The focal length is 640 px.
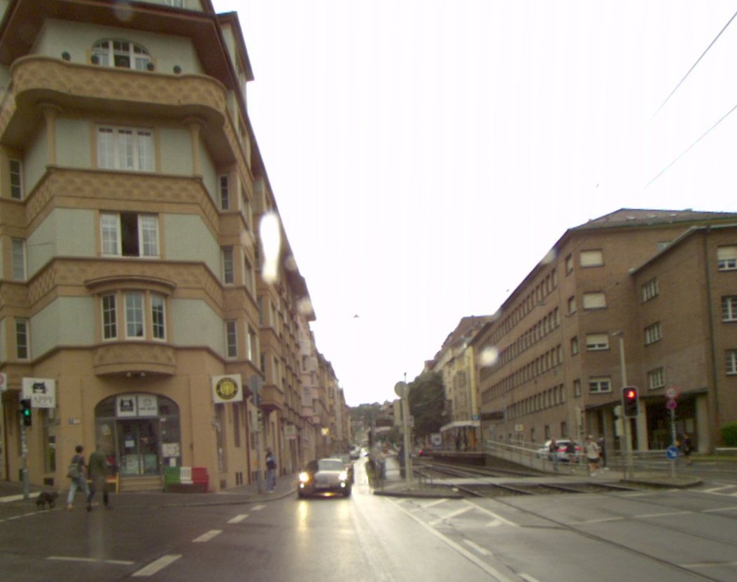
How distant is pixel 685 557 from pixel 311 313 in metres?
69.6

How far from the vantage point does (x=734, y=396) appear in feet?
139

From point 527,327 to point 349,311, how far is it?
30.3 meters

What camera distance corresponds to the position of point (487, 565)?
27.1ft

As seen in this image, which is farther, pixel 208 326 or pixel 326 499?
pixel 208 326

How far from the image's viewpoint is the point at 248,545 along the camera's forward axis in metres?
10.2

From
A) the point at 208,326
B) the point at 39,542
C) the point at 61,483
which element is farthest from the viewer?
the point at 208,326

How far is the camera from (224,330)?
87.5 feet

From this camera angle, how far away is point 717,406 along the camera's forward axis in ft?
138

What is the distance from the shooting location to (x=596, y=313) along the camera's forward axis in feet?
173

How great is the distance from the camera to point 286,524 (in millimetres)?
13157

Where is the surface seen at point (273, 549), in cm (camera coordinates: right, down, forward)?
(-161, 425, 990)

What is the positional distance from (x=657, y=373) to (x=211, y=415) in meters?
39.0

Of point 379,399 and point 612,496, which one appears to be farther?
point 379,399

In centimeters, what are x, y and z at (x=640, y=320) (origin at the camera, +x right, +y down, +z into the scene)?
(2074, 275, 5270)

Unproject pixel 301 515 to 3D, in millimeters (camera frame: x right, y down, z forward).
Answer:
(-1681, 5471, 14875)

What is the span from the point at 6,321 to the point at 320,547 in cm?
1939

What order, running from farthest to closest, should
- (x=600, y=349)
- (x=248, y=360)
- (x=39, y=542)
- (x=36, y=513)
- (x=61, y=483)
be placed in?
(x=600, y=349), (x=248, y=360), (x=61, y=483), (x=36, y=513), (x=39, y=542)

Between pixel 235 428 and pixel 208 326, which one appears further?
pixel 235 428

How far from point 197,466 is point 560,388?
1662 inches

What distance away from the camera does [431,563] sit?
27.2 ft

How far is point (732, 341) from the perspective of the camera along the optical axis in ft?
142

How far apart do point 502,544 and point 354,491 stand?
560 inches
